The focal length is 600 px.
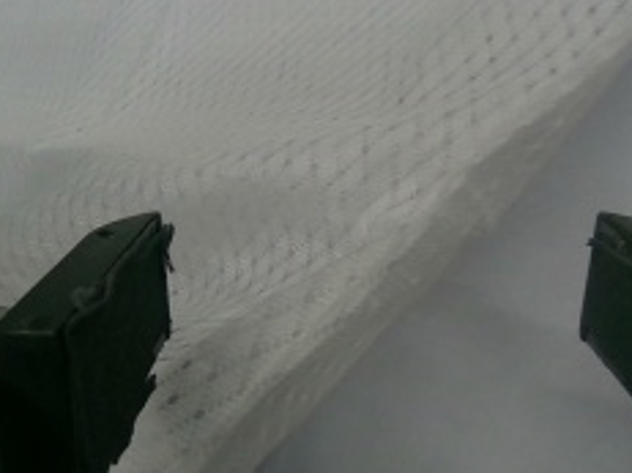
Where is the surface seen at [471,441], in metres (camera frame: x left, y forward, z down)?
(-0.037, 0.140, 0.048)

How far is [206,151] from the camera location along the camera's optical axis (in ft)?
0.656

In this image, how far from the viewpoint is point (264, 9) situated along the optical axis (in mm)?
218

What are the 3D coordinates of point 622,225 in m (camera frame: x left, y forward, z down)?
(-0.046, 0.089, -0.002)

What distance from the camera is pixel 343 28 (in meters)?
0.200

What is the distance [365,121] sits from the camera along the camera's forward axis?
0.179 m

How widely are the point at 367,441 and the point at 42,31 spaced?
0.773 ft

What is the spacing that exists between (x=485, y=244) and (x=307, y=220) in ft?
0.162

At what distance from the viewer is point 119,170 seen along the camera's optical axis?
214mm

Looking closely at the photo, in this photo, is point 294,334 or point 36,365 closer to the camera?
point 36,365

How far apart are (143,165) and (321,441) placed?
0.114 meters

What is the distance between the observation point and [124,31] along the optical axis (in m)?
0.247

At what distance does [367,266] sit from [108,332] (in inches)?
3.45

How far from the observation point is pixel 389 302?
0.156 m

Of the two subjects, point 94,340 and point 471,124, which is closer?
point 94,340

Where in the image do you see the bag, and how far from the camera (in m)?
[321,94], 0.194 m

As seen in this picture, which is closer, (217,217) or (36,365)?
(36,365)

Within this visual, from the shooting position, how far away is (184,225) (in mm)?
191
